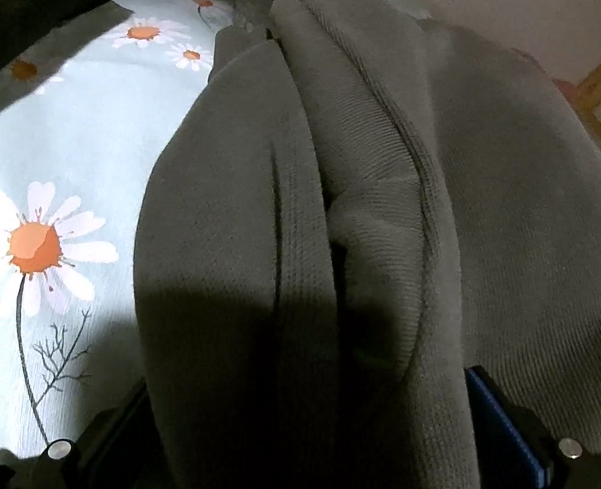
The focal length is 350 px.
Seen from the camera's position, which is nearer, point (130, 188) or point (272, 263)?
point (272, 263)

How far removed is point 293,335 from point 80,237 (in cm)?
9.5

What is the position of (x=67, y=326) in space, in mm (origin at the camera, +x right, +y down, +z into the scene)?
(-81, 26, 100)

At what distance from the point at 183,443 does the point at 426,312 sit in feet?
0.222

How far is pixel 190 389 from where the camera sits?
0.074 metres

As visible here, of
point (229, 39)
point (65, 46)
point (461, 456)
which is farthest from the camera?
point (229, 39)

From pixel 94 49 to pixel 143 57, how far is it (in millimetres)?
39

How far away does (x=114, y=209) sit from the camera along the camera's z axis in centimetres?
13.1

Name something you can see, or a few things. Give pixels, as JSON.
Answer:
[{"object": "grey knit garment", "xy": [376, 244]}]

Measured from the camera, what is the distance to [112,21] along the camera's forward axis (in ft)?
0.691

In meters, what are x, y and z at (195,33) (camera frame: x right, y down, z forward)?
(-0.085, -0.172, 0.238)

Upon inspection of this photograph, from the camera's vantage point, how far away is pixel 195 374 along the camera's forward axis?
0.076 meters

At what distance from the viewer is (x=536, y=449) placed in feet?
0.191

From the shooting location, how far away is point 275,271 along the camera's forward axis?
9.4 centimetres

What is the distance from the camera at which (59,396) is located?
87 millimetres

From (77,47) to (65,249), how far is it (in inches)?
6.59

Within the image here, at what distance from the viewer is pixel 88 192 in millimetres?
129

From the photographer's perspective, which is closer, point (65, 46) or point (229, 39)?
point (65, 46)
